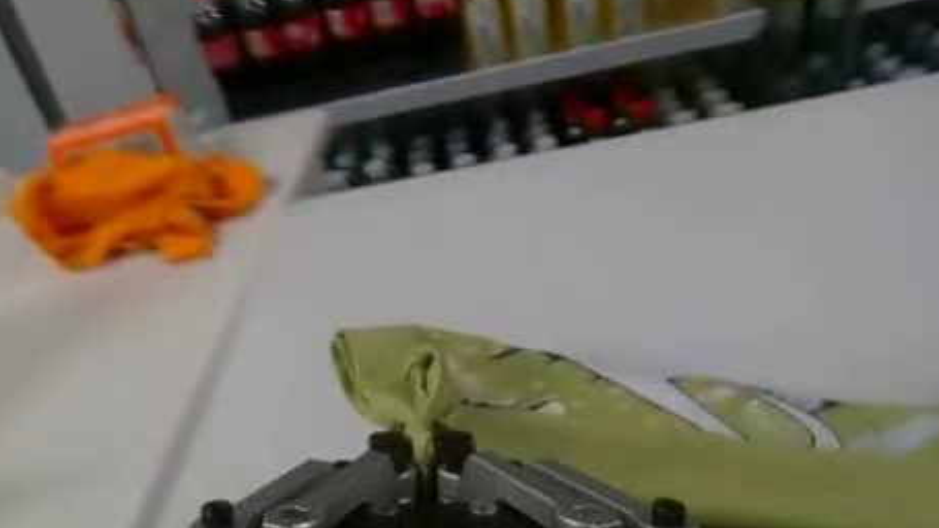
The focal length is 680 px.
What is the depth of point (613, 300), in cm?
41.5
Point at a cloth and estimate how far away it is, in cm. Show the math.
Pixel: (122, 201)
Endpoints: (11, 209), (250, 209)
Apparent size = 250 − 11 = 239 px
True size ≈ 23.1 cm
Depth = focal length × true size ÷ apparent size = 680 × 23.1 ÷ 239 = 65.7 cm
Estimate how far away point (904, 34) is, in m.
1.12
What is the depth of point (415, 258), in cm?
51.4
